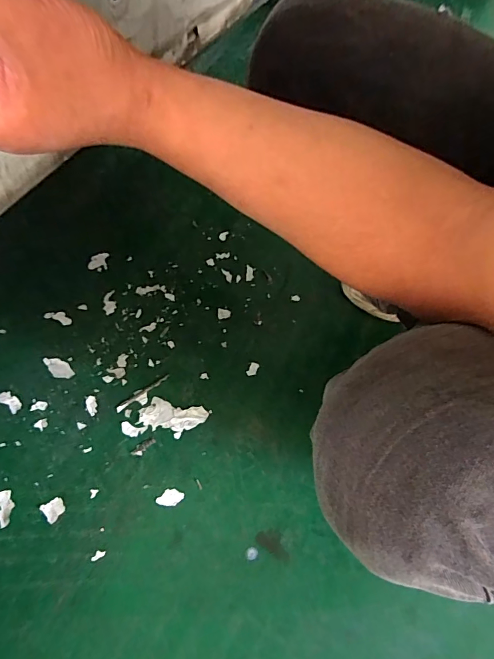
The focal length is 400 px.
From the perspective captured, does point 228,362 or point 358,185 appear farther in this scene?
point 228,362

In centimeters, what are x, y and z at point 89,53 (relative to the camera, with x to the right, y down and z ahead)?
(-8.5, -14.5, 26.1)

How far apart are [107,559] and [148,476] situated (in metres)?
0.123

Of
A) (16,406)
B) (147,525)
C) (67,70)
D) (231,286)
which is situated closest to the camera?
(67,70)

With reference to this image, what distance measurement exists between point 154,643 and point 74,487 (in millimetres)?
241

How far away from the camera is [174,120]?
0.908ft

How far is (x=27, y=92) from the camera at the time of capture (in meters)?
0.254

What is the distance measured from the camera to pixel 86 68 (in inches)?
10.27

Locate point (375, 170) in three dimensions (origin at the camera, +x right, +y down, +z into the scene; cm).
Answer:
(8.1, -9.2, 26.8)

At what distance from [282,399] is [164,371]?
200mm

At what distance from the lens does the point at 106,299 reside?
2.452 ft

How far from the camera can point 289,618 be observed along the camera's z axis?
44.4 cm

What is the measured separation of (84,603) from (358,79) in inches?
25.29

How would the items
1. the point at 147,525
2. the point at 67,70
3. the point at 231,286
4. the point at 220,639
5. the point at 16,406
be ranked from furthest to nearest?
the point at 231,286 → the point at 16,406 → the point at 147,525 → the point at 220,639 → the point at 67,70

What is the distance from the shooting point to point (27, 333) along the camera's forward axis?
70.5cm

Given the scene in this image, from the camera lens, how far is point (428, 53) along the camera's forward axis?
14.59 inches

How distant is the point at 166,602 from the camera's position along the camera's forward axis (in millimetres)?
462

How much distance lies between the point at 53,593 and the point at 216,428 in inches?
12.16

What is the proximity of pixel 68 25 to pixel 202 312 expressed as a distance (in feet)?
1.623

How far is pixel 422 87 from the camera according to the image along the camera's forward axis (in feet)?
1.204

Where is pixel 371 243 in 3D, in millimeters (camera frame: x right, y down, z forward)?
(82, -50, 270)

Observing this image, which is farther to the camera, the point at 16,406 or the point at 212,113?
the point at 16,406

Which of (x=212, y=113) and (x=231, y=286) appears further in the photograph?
(x=231, y=286)
